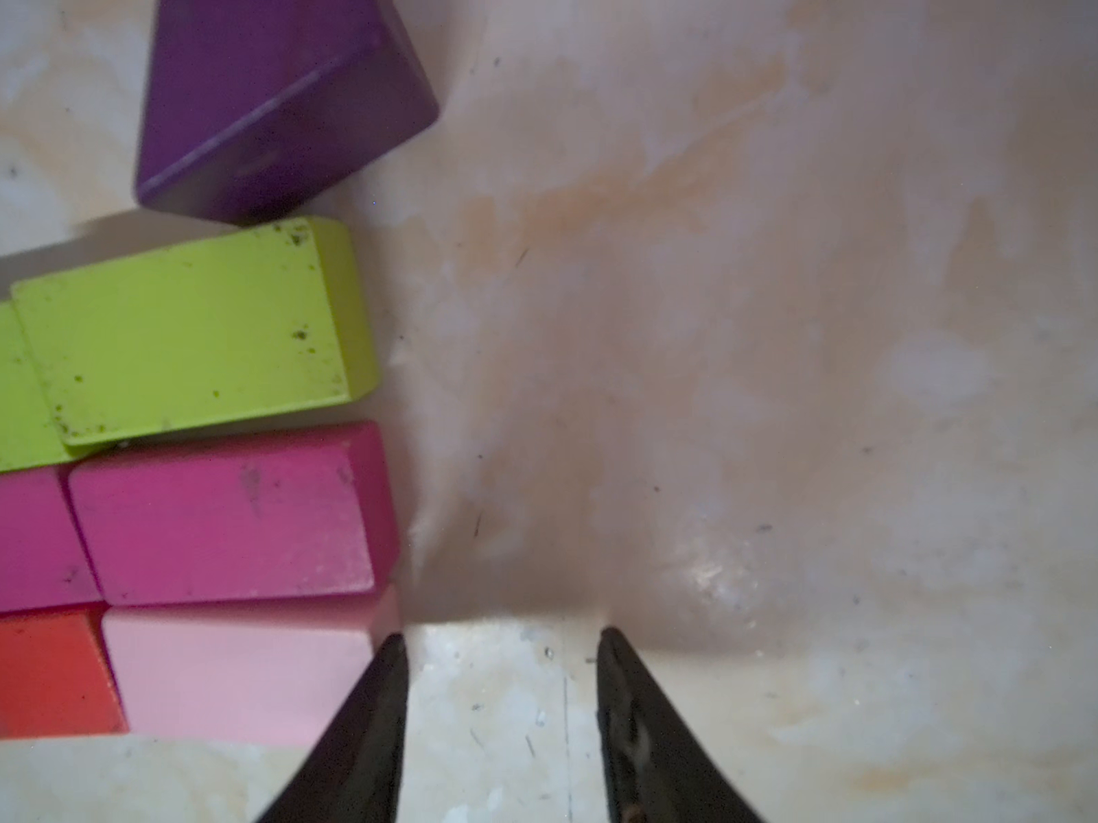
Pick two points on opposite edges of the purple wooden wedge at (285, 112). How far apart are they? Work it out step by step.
Real span ~ 4.2 cm
Edges: (143, 112), (439, 112)
Span in the image = 439 - 143 = 296 px
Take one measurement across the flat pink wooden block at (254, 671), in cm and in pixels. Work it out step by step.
Real span ~ 3.1 cm
Edges: (249, 603), (261, 744)
Span in the image = sqrt((261 - 249)**2 + (744 - 603)**2) = 142 px
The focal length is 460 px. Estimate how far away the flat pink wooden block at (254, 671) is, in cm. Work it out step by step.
Distance = focal length * real span / span in the image = 460 * 3.1 / 142 = 10.0 cm
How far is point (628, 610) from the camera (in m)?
0.10
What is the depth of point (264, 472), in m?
0.09
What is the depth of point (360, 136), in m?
0.07
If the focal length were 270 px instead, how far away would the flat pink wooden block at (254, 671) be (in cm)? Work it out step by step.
Distance = focal length * real span / span in the image = 270 * 3.1 / 142 = 5.9 cm
